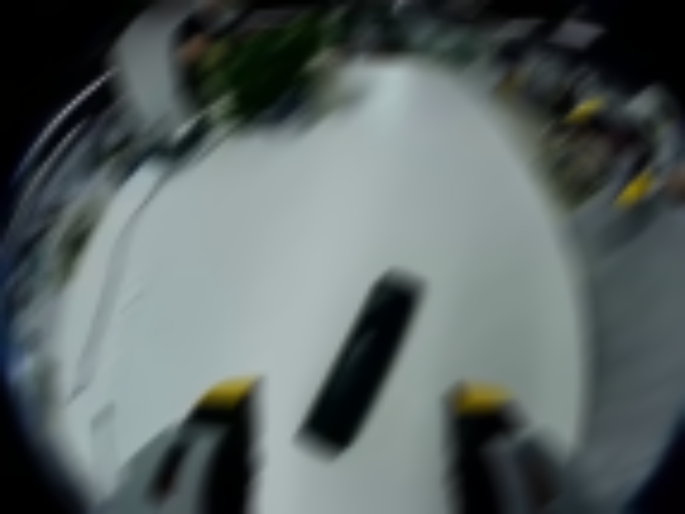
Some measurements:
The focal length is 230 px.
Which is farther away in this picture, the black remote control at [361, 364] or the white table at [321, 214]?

white table

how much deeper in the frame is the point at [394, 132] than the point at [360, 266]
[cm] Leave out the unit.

12.0

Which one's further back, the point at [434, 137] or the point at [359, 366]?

point at [434, 137]

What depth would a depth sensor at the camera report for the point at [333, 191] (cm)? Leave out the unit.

26.1

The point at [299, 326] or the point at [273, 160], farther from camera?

point at [273, 160]

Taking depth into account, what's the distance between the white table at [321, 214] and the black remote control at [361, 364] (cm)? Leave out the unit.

16.4

